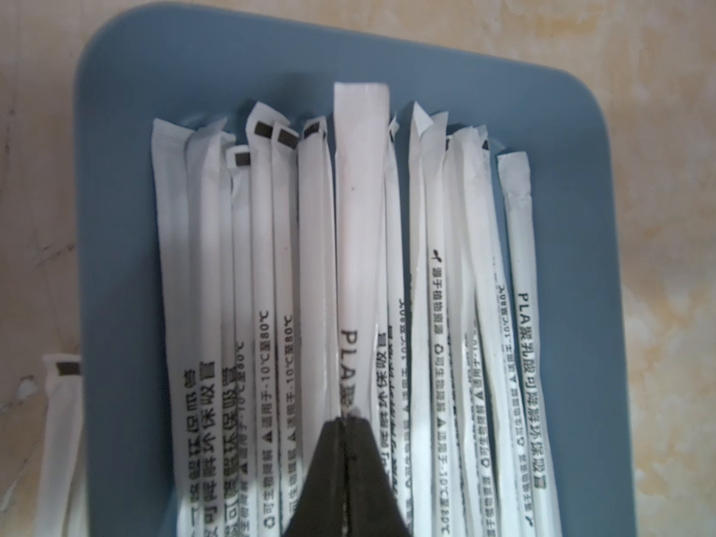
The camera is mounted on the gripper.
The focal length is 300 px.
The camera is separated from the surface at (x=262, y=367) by 11.2 centimetres.
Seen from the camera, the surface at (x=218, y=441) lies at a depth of 10.6 centimetres.
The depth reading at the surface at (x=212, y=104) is 10.9 centimetres.
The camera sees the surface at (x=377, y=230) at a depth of 9.3 centimetres.
